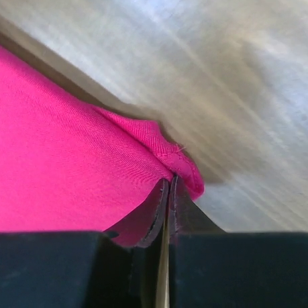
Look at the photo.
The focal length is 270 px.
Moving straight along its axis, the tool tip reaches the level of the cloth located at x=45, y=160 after 1.7 centimeters.
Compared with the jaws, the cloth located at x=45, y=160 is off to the left.
